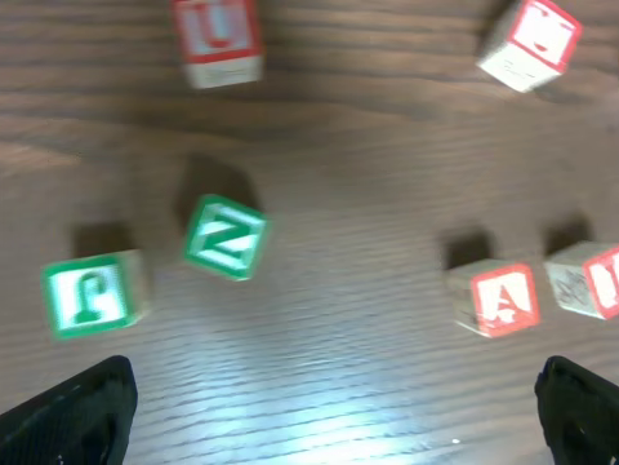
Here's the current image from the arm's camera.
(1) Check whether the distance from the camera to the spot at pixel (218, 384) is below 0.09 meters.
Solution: no
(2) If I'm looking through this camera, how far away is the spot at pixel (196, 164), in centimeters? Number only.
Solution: 20.5
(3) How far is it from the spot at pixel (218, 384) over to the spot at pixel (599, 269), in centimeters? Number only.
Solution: 19.8
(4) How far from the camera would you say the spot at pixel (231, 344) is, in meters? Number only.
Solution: 0.207
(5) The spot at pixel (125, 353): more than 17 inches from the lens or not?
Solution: no
